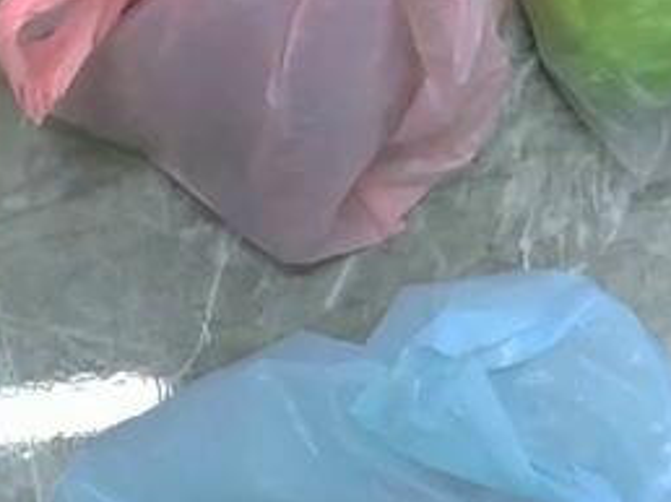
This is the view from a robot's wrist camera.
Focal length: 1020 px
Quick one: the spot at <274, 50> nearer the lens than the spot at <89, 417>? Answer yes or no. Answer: Yes
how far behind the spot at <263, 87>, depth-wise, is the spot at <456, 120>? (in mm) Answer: 63 mm
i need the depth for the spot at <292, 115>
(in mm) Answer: 320 mm
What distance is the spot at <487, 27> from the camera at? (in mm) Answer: 344 mm
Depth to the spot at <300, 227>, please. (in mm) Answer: 357 mm
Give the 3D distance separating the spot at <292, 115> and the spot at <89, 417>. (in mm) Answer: 138 mm
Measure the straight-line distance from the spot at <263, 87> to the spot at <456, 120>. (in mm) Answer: 90 mm
